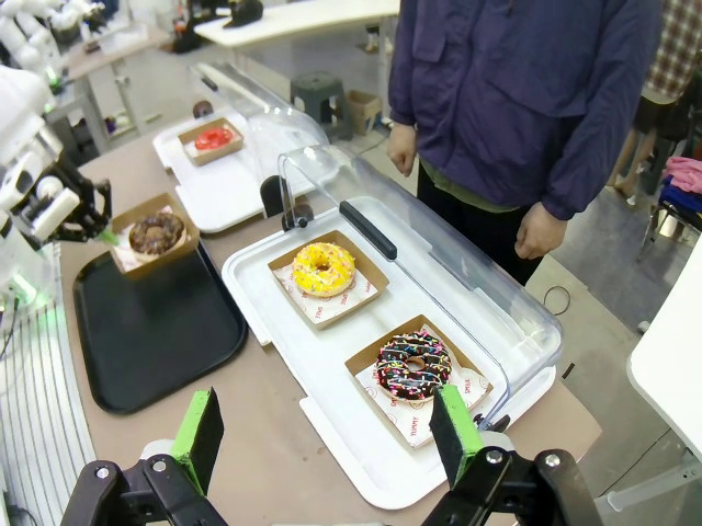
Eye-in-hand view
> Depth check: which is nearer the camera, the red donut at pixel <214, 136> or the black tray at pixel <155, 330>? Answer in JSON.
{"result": "black tray"}
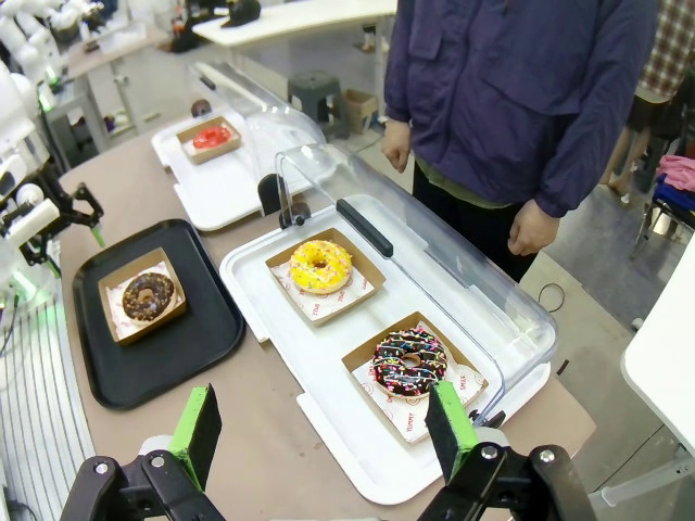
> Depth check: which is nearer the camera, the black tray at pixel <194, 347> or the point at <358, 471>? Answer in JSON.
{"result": "point at <358, 471>"}
